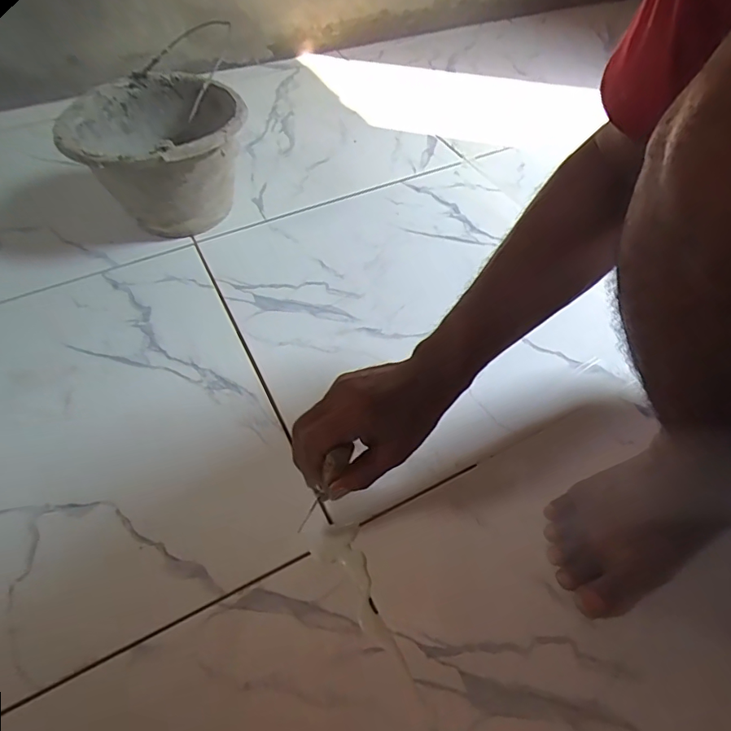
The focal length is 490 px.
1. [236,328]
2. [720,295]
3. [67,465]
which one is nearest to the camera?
[720,295]

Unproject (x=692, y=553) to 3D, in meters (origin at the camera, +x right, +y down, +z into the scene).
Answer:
(0.312, 0.179, 0.466)

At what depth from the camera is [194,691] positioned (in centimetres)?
40.3

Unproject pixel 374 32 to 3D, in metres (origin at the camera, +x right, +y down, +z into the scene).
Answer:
(0.023, -0.824, 1.211)

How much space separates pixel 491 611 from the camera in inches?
17.38

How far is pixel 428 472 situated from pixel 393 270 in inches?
12.74

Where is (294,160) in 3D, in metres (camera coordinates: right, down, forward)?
(-0.128, -0.368, 0.879)

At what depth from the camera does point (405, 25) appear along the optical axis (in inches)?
49.86

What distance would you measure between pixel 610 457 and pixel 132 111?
780mm

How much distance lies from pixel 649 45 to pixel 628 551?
391mm

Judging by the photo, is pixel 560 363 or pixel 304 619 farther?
pixel 560 363

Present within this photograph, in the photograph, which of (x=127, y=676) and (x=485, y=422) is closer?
(x=127, y=676)

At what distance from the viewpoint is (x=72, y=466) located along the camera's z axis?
519mm

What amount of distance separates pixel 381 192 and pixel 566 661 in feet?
2.300

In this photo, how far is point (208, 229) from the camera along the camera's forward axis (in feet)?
2.456

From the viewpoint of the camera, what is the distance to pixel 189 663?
1.356 ft

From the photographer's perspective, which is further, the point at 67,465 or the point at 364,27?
the point at 364,27

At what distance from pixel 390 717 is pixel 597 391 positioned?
0.411m

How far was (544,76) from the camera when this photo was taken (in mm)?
1138

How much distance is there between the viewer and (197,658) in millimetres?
416

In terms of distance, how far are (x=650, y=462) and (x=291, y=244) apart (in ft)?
1.780

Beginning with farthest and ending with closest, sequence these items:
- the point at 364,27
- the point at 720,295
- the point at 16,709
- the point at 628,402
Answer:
1. the point at 364,27
2. the point at 628,402
3. the point at 16,709
4. the point at 720,295

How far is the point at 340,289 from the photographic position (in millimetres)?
685
